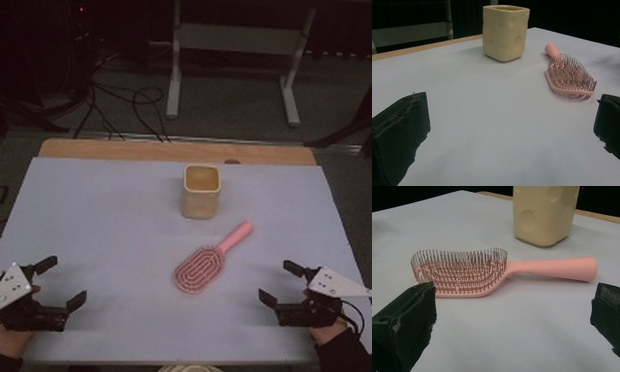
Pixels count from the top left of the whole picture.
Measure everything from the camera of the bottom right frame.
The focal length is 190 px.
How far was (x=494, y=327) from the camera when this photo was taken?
18.3 centimetres

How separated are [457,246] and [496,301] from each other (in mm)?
153

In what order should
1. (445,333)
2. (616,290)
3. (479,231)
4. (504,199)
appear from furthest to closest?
(504,199)
(479,231)
(445,333)
(616,290)

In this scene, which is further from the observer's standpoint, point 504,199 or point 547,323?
point 504,199

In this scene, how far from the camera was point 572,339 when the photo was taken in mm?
168

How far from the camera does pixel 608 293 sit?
0.08 m

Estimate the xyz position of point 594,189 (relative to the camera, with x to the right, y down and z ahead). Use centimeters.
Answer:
(81.4, -73.4, 153.1)

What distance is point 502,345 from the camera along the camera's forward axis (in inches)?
6.58

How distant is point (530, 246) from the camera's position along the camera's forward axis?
31.4 cm

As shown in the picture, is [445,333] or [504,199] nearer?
[445,333]

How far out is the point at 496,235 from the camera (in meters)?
0.35

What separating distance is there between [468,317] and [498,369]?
0.210 ft

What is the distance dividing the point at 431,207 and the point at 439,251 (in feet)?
0.89

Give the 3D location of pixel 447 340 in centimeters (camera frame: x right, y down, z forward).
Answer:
(-4.6, 5.9, 17.4)

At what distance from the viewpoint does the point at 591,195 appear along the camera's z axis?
1.57m

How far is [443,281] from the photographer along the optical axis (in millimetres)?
231

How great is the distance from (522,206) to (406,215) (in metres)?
0.34
